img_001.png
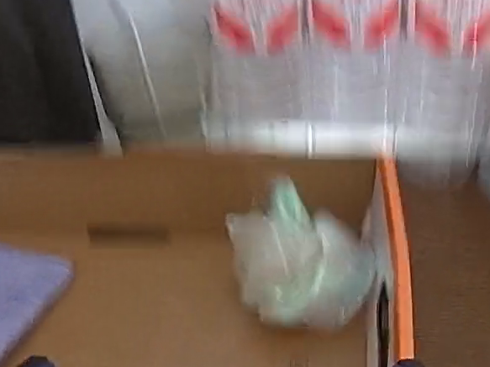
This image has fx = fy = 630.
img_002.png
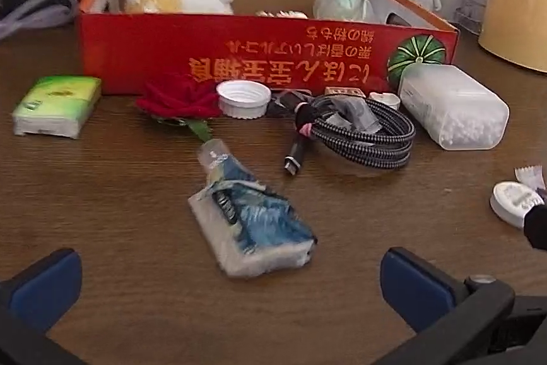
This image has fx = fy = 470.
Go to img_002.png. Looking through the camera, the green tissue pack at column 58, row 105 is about 12.4 inches away.
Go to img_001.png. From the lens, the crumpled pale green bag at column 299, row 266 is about 12.2 inches away.
